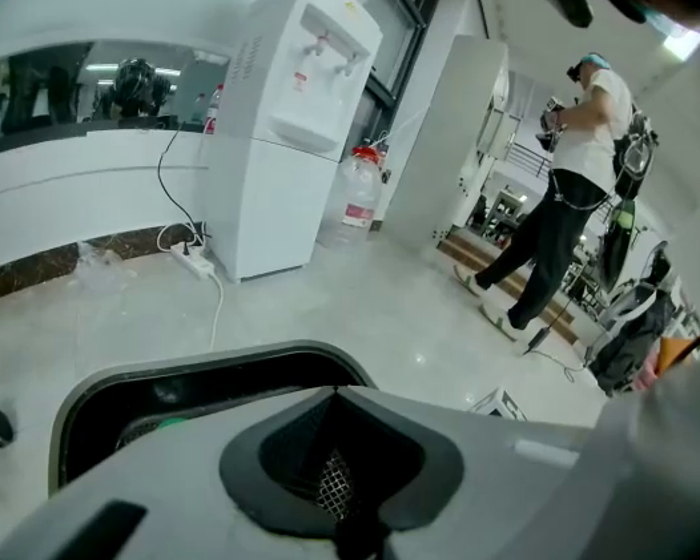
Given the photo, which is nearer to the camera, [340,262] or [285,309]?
[285,309]

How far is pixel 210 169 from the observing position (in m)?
0.501

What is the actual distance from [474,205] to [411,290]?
2.181m

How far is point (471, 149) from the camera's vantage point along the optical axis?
124.1 centimetres

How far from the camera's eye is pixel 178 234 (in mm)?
553

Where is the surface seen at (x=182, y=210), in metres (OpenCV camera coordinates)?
(-0.550, -0.239, 0.527)

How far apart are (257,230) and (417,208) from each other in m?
1.366

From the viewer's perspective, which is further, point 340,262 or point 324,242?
point 324,242

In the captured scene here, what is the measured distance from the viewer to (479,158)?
1.504 metres

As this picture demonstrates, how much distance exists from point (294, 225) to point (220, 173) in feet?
0.880

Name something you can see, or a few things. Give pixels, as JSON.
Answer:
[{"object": "water dispenser", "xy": [294, 128]}, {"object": "water bottle", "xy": [359, 193]}, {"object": "standing person", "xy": [572, 180]}]

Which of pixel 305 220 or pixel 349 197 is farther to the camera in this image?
pixel 349 197

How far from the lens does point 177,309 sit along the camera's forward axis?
39.8 centimetres

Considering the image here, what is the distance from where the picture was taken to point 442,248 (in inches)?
81.88

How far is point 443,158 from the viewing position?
1.326 metres

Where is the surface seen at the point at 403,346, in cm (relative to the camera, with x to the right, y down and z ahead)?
(16.7, 20.3, 59.0)

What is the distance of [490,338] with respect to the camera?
0.828 meters

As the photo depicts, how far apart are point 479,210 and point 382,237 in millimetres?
4891
